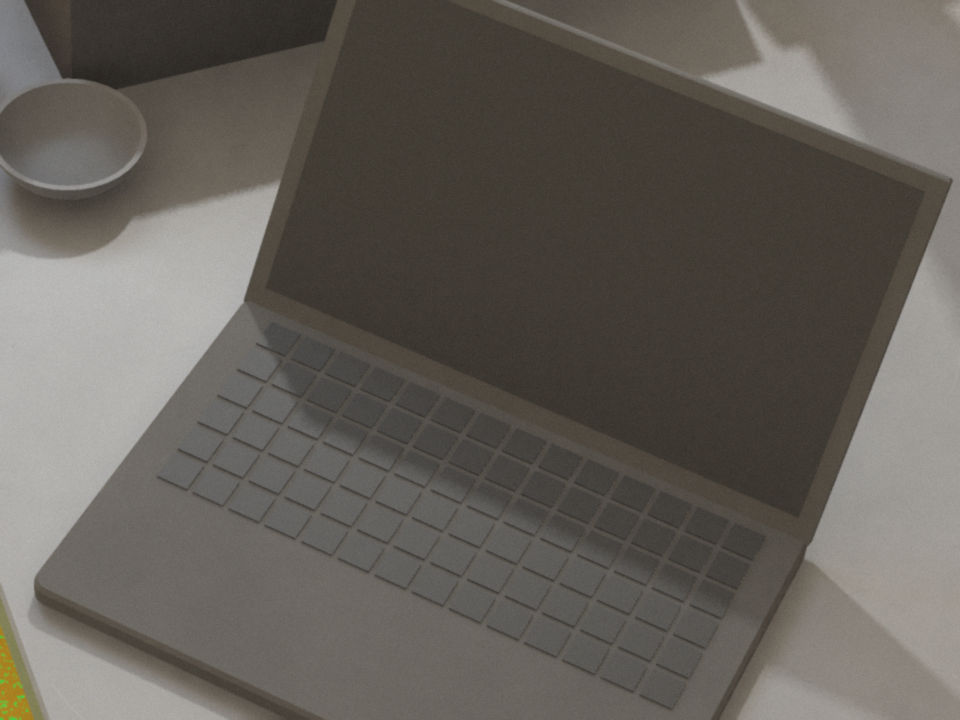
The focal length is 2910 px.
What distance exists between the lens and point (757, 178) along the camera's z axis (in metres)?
1.333

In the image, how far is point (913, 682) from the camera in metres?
1.330

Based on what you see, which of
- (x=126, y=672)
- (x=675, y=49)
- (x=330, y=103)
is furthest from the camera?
(x=675, y=49)

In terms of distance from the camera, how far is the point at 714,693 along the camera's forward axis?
1301 mm

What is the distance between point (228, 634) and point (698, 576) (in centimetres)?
21.9

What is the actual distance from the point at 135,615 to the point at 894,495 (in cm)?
37.1

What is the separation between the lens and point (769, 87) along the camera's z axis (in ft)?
5.186

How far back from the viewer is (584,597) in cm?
133.0

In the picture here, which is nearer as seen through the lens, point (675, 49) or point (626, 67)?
point (626, 67)

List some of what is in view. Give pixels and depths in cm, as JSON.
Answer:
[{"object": "laptop", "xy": [510, 387], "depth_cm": 139.4}]

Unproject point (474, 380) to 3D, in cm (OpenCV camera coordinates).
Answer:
(-0.3, 1.0, 140.0)

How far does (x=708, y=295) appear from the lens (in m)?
1.352

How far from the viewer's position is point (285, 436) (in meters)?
1.375

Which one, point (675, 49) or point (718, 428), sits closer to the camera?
point (718, 428)

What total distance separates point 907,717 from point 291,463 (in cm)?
30.7

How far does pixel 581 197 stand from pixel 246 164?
223 mm

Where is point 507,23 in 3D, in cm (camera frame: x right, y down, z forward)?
(1.3, -15.7, 135.7)

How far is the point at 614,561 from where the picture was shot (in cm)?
134.5
